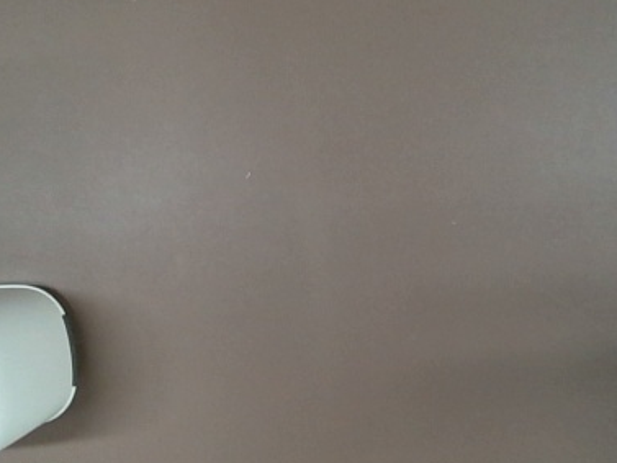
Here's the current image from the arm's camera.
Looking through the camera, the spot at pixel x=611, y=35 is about 0.59 m away.
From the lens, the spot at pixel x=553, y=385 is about 0.60 m away.
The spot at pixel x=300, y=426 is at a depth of 0.61 m.
